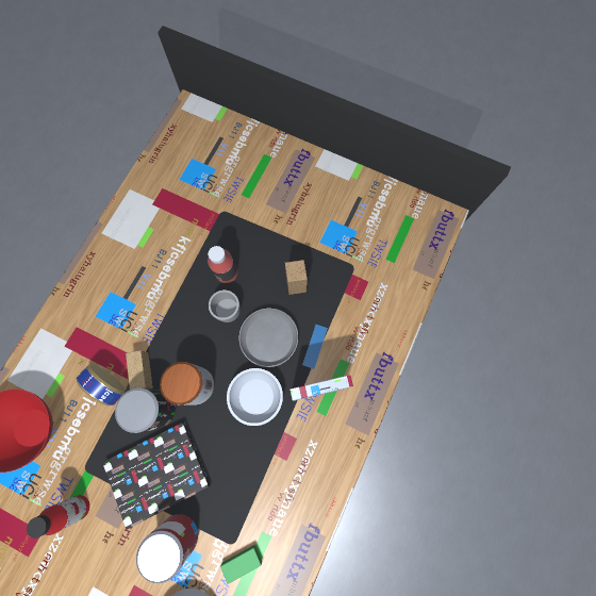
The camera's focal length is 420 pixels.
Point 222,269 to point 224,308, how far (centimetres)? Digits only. 9.6
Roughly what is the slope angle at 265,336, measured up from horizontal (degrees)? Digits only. 0
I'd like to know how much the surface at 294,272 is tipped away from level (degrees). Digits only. 0
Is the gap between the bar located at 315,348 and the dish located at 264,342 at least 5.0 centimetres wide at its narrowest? No.
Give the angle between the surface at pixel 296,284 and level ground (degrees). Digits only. 88
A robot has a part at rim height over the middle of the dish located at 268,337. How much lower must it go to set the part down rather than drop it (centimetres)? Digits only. 1.7
